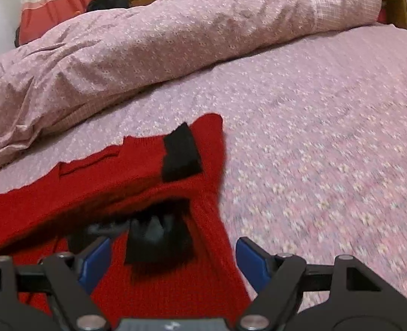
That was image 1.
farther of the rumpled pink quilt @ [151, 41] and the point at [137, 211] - the rumpled pink quilt @ [151, 41]
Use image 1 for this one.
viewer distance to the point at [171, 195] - 26.6 centimeters
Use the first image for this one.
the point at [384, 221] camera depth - 19.4 centimeters
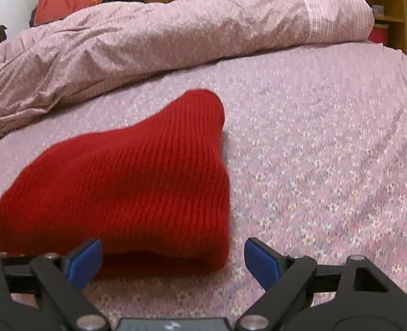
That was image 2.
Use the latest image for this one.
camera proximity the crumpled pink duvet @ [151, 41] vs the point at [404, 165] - the point at [404, 165]
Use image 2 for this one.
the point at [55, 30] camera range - 102.3 centimeters
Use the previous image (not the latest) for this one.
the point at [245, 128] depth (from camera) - 38.3 centimeters
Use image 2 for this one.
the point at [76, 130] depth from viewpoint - 57.5 centimeters
